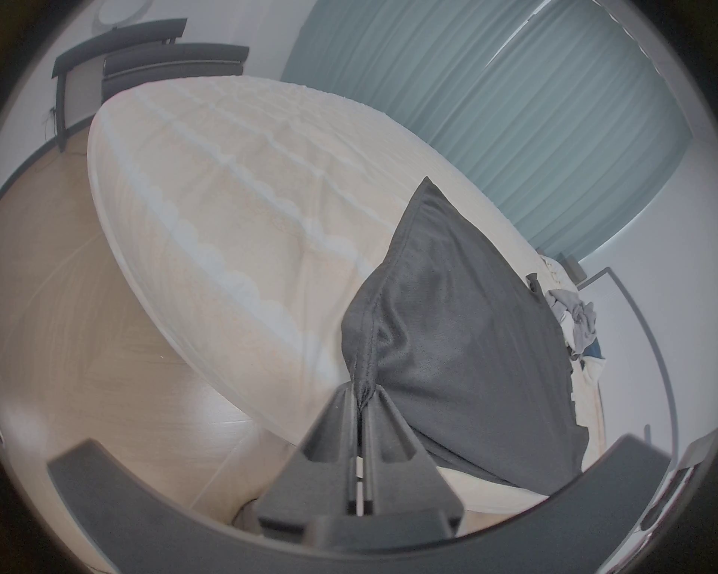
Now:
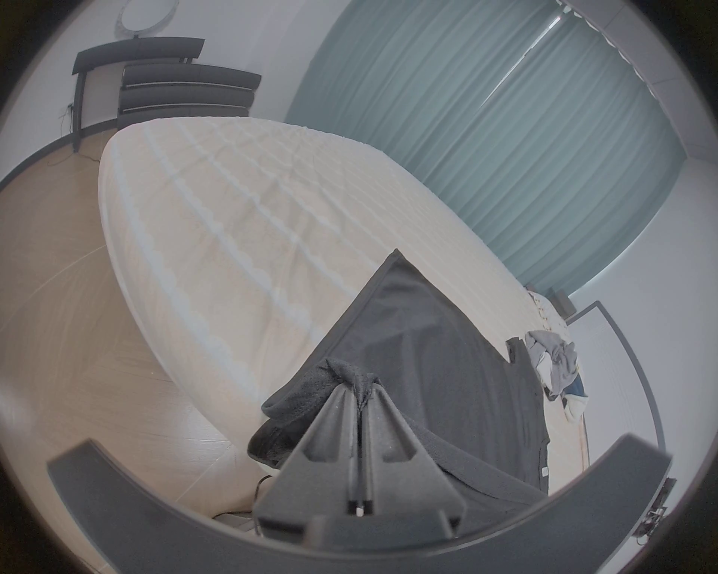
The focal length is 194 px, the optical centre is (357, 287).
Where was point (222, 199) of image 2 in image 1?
[230, 136]
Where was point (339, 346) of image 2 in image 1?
[391, 281]
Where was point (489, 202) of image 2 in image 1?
[497, 164]
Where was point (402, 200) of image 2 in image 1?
[415, 155]
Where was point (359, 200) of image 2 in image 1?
[375, 148]
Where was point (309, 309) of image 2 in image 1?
[350, 240]
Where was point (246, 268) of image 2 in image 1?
[267, 196]
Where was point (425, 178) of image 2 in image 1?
[429, 140]
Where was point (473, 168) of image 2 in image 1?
[480, 129]
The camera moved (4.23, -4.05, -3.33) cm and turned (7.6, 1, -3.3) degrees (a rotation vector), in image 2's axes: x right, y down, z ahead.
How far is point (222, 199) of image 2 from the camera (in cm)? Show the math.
Same point in image 1: (230, 136)
Lens distortion: too large to triangulate
Estimated depth: about 21.5 cm
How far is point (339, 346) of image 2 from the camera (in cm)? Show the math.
Same point in image 1: (391, 281)
Lens distortion: small
Without the rotation = (391, 281) rotated by (-7.6, -1, 3.3) degrees = (387, 309)
Disparity in x = 387 - 339 = 48 px
Pixels from centre = 387 - 357 = 30 px
Depth = (focal length * move right - pixels from centre * move ahead) / disparity = (194 * 4.23 - 30 * (-3.33)) / 48 = (820.62 - (-99.9)) / 48 = 920.52 / 48 = 19.2 cm
